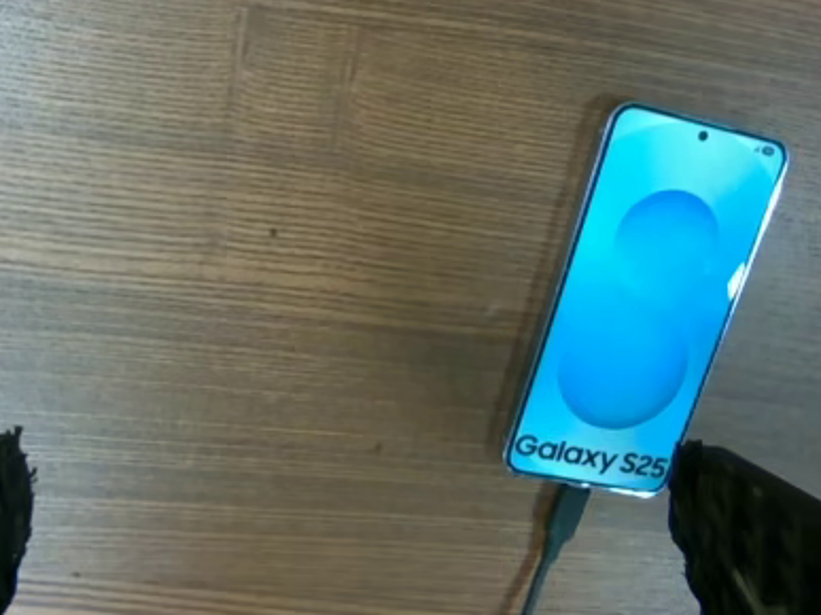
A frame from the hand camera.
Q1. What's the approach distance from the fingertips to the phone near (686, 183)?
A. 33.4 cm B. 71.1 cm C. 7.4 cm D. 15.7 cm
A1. D

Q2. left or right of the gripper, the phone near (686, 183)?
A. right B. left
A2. A

